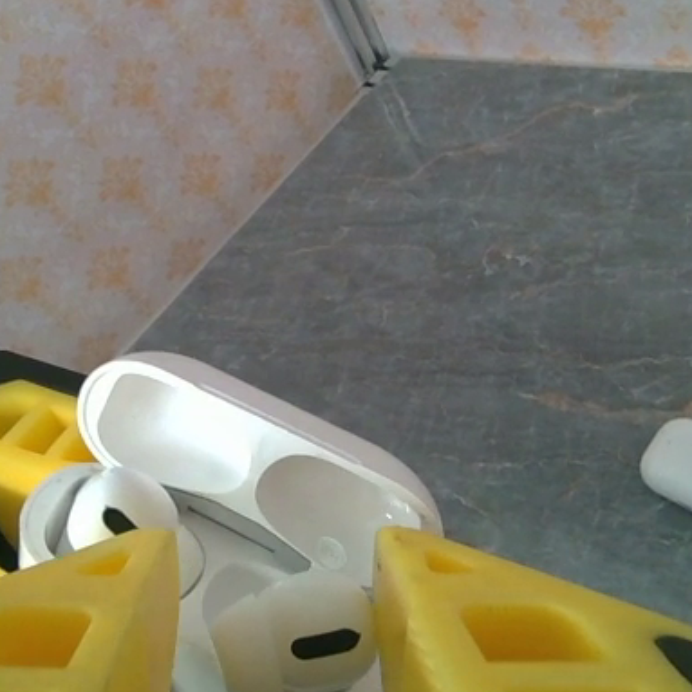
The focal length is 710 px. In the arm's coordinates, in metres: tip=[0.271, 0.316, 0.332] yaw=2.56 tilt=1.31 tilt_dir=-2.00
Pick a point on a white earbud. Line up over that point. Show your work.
White earbud: pixel (299, 638)
Where the gripper would land: (292, 574)
Gap right in the picture ≈ 0.000 m
Gap up in the picture ≈ -0.007 m
Picture right, in the arm's axes = (cos(yaw), sin(yaw)) = (cos(2.56), sin(2.56)) = (-0.836, 0.549)
Picture up, in the arm's axes = (-sin(yaw), cos(yaw)) = (-0.549, -0.836)
Move = gap right * picture right + gap up * picture up = 0.000 * (-0.836, 0.549) + (-0.007) * (-0.549, -0.836) = (0.004, 0.006) m
Target = tip + move = (0.271, 0.316) + (0.004, 0.006) = (0.275, 0.322) m
Length of the move = sqrt(0.004^2 + 0.006^2) = 0.007 m
Lined up to begin with (within 0.02 m)? 0.007 < 0.02, so yes
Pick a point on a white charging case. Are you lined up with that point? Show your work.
White charging case: pixel (284, 494)
Where the gripper would land: (292, 574)
Gap right in the picture ≈ -0.005 m
Gap up in the picture ≈ 0.018 m
Picture right, in the arm's axes = (cos(yaw), sin(yaw)) = (cos(2.56), sin(2.56)) = (-0.836, 0.549)
Picture up, in the arm's axes = (-sin(yaw), cos(yaw)) = (-0.549, -0.836)
Move = gap right * picture right + gap up * picture up = -0.005 * (-0.836, 0.549) + 0.018 * (-0.549, -0.836) = (-0.006, -0.018) m
Target = tip + move = (0.271, 0.316) + (-0.006, -0.018) = (0.265, 0.298) m
Length of the move = sqrt((-0.006)^2 + (-0.018)^2) = 0.019 m
Lined up (within 0.02 m)? 0.019 < 0.02, so yes
